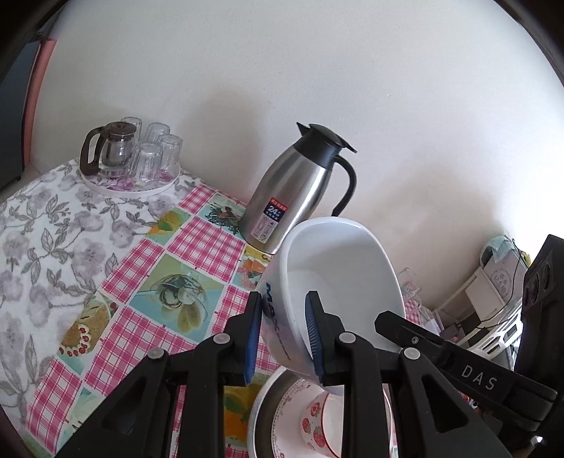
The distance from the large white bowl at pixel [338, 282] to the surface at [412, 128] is 499 mm.
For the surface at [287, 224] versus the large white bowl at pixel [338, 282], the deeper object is the surface at [287, 224].
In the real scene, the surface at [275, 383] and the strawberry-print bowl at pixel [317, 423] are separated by 67 mm, point to point.
